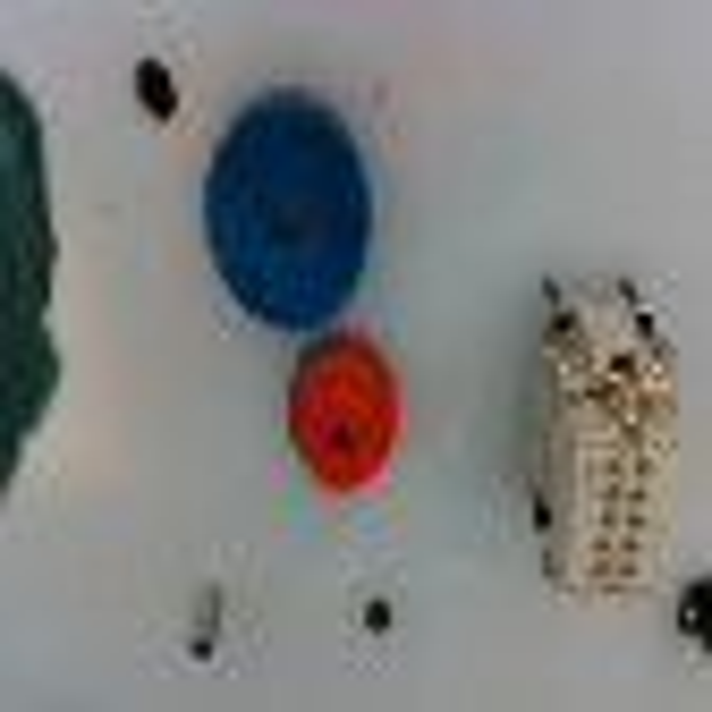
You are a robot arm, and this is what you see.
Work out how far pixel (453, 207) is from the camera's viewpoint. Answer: Around 27.3 centimetres
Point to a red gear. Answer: (343, 411)
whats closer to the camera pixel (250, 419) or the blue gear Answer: The blue gear
